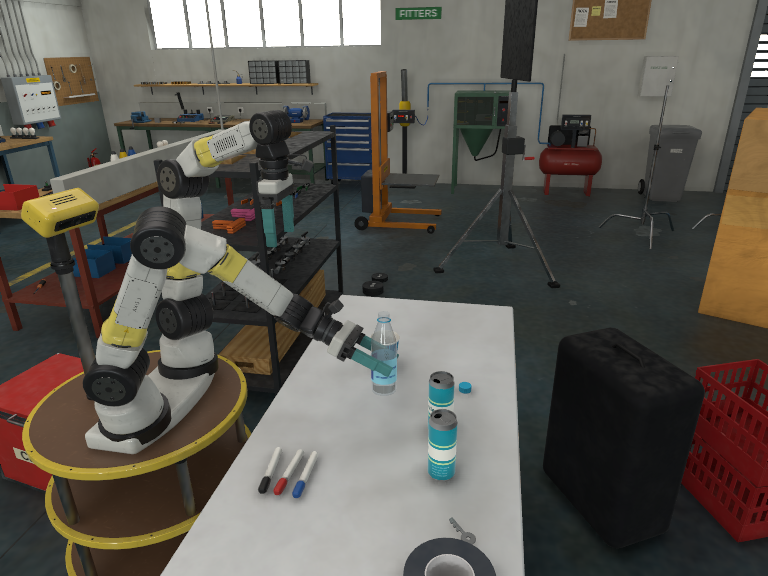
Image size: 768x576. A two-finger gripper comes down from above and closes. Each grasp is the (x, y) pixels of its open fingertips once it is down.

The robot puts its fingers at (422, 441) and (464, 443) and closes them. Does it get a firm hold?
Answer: No

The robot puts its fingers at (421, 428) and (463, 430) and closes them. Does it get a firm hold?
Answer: Yes

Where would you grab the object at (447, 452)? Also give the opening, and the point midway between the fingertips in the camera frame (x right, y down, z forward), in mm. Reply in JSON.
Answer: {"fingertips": [[424, 428], [461, 430]], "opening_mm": 75, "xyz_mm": [120, 288, 1111]}

